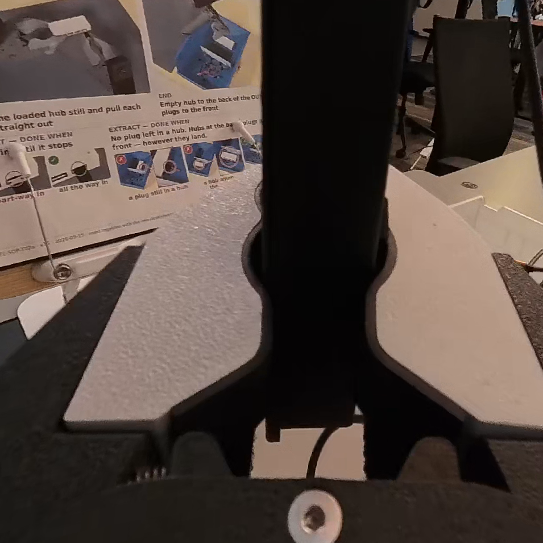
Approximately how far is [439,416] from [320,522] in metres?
0.022

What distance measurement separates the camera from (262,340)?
75 millimetres

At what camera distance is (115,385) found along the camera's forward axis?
0.073 meters

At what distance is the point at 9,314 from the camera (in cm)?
51.7

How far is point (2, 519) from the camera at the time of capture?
0.061m

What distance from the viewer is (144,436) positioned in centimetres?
6.8

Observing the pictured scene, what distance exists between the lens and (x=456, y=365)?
7.1 centimetres

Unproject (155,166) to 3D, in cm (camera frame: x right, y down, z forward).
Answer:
(-9.3, -9.0, 38.4)

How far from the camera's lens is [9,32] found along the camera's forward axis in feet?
1.022

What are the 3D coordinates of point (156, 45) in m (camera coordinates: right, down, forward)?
(-0.093, -0.188, 0.363)

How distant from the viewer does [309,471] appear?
14.74 inches

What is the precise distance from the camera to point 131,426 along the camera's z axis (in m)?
0.069

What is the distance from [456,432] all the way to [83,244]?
1.117 ft

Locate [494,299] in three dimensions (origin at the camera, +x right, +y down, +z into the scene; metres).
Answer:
(0.041, 0.005, 0.081)
